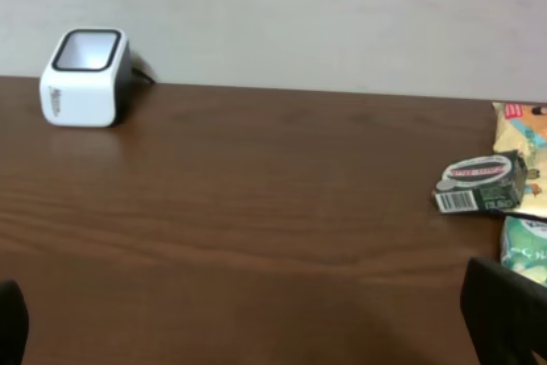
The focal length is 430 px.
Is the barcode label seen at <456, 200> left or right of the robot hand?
right

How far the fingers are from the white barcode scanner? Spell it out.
forty-three centimetres

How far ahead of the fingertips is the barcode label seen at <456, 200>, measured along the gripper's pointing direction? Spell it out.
twenty-four centimetres

